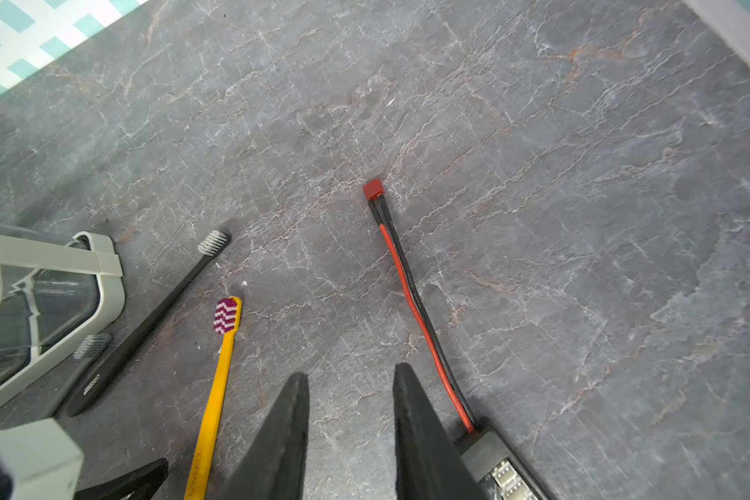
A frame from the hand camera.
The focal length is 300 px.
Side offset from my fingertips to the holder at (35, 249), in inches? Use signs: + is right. -9.0
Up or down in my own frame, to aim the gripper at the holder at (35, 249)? down
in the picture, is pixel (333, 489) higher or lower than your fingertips lower
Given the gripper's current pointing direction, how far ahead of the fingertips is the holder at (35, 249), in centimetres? 12.1
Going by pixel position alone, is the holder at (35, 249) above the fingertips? yes
